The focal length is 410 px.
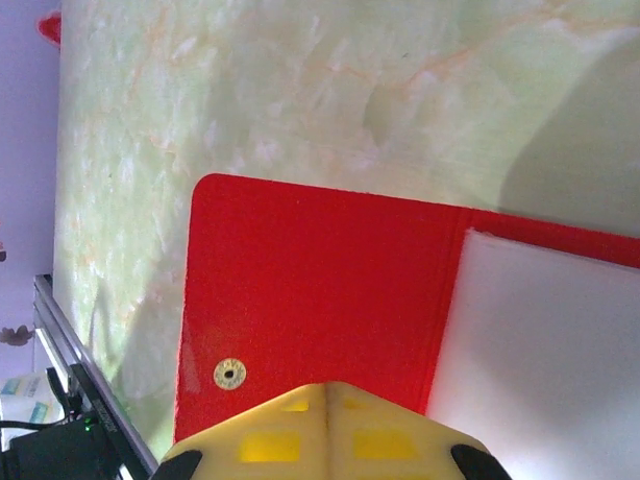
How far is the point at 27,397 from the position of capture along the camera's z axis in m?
0.48

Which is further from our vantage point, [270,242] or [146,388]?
[146,388]

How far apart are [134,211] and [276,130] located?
0.553 feet

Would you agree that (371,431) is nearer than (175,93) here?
Yes

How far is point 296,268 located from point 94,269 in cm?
33.9

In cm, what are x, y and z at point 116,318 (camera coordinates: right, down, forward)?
(-16.7, 6.5, 32.9)

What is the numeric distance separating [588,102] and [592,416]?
0.07 metres

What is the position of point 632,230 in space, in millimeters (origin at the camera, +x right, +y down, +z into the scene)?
(69, -2, 89)

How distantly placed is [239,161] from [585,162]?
5.73 inches

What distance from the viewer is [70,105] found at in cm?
41.4

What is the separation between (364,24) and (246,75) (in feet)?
0.23

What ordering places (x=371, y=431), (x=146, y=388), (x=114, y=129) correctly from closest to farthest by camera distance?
(x=371, y=431)
(x=146, y=388)
(x=114, y=129)

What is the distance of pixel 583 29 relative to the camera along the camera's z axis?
95 millimetres

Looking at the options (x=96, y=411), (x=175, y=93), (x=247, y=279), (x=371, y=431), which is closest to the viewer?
(x=371, y=431)

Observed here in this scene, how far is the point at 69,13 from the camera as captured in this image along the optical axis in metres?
0.41

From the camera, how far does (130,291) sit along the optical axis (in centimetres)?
30.5

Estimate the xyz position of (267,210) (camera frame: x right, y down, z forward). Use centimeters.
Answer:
(-1.2, -0.7, 9.4)

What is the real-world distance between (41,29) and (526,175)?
600 millimetres

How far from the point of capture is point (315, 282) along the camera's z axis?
100 millimetres

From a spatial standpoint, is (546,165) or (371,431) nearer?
(371,431)

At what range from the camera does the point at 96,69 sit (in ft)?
1.16

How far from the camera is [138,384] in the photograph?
11.78 inches

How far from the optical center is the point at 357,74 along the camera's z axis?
0.473 ft
